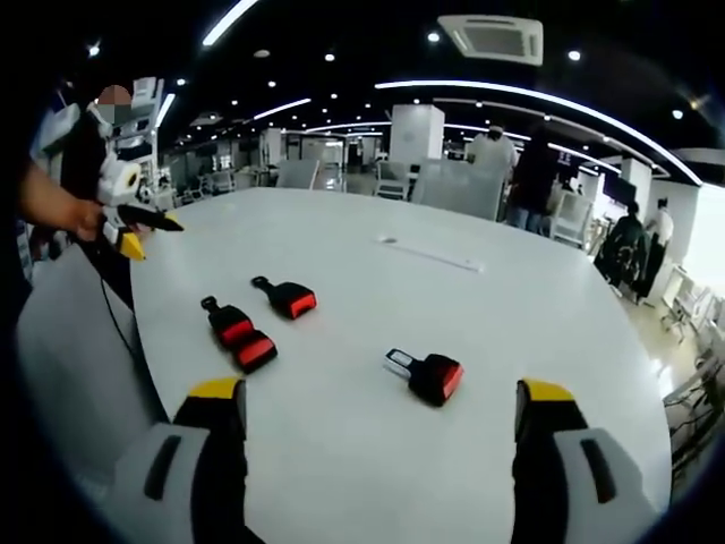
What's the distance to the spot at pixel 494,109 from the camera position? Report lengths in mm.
4149 mm.
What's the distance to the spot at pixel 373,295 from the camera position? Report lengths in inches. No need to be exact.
The spot at pixel 373,295 sits about 16 in away.
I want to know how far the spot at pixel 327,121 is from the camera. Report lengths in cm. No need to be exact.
626 cm, roughly.
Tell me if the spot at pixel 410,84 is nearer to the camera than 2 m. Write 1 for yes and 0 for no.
0
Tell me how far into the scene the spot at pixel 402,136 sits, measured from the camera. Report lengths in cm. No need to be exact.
Somewhere near 517 cm.
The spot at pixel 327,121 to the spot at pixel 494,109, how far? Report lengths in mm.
Somewhere around 4893 mm.
